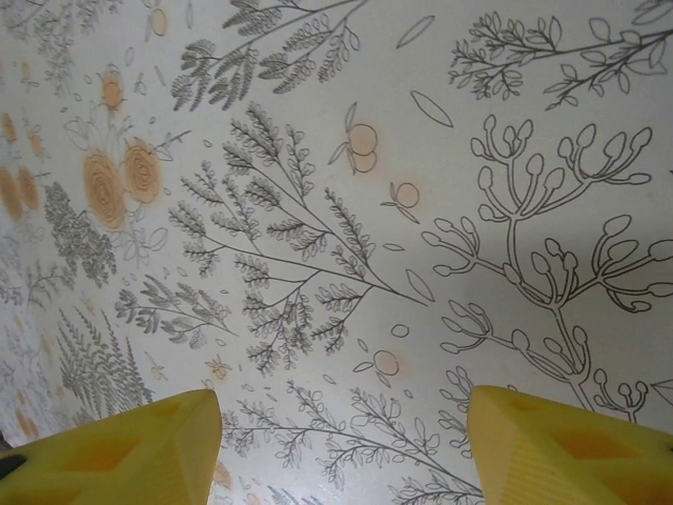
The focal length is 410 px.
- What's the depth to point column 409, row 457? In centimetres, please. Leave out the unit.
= 13.6
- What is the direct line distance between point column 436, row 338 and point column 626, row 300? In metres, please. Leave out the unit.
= 0.048
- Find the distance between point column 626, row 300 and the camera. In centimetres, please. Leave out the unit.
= 8.8
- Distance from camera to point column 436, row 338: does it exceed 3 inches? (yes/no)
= Yes
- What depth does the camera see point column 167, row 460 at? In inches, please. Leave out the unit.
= 2.7
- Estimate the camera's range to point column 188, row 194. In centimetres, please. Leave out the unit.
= 16.9
